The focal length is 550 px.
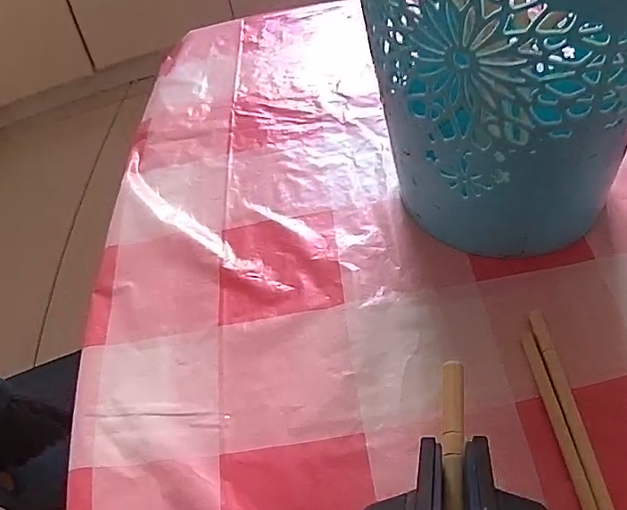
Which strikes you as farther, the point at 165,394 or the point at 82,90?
the point at 82,90

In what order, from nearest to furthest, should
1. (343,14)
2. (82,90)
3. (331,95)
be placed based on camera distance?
(331,95) → (343,14) → (82,90)

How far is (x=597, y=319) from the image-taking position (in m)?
0.195

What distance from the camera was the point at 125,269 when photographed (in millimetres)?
259

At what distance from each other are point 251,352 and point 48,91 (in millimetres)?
1316

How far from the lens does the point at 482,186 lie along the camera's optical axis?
19.4cm

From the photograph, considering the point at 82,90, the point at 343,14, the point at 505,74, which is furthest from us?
the point at 82,90

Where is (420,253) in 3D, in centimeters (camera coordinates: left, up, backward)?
(-4.6, 0.1, -23.4)

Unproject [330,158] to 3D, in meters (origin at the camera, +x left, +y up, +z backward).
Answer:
(-0.008, 0.050, -0.284)

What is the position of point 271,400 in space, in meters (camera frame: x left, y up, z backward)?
(0.017, -0.054, -0.202)

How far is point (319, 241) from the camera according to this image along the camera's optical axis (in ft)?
0.815

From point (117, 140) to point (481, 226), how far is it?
42.30 inches

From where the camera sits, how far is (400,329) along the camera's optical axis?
21.1 centimetres

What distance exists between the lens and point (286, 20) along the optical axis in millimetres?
395

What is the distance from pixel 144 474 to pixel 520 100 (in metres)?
0.185

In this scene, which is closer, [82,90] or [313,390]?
[313,390]

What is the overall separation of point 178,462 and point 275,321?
6.9 centimetres

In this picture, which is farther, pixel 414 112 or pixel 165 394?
pixel 165 394

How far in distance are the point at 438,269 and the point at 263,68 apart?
20.3cm

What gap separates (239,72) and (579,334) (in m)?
0.272

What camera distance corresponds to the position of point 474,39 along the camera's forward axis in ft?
0.478

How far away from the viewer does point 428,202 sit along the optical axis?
22.2 cm

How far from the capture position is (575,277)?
0.210 metres
